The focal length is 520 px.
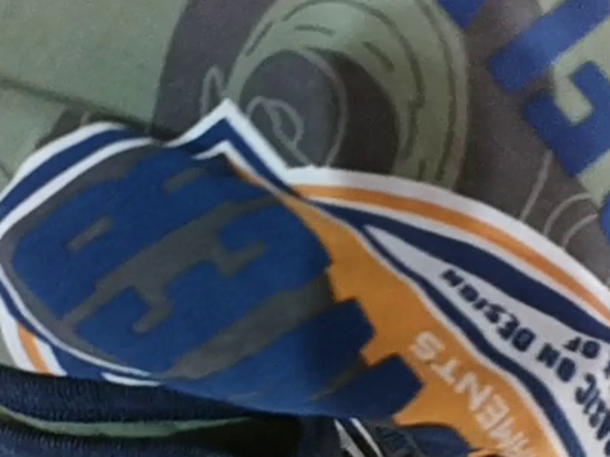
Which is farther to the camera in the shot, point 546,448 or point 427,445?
point 427,445

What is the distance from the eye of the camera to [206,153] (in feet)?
0.30

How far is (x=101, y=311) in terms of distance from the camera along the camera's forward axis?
0.228 feet

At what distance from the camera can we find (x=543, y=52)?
81 millimetres

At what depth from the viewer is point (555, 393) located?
7.8 cm

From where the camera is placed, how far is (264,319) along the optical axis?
0.226 ft

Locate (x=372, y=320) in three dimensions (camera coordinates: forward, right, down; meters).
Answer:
(0.074, 0.010, 0.013)

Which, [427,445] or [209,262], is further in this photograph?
[427,445]

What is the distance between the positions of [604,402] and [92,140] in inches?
3.79

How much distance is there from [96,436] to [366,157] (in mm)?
83

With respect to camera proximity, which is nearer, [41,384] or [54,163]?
[54,163]

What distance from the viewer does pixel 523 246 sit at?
9.0 cm

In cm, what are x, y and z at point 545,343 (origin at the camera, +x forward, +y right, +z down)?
(8.4, 4.3, 1.9)

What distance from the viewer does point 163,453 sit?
102 millimetres

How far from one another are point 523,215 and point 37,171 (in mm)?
83

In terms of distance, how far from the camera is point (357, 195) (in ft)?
0.30

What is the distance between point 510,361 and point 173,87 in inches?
2.96

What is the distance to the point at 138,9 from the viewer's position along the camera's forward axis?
86 millimetres

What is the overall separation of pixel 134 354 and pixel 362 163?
0.05 meters

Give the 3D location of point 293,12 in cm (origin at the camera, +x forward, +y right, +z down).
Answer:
(8.4, -0.2, -3.7)

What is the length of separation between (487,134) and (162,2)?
0.06 metres
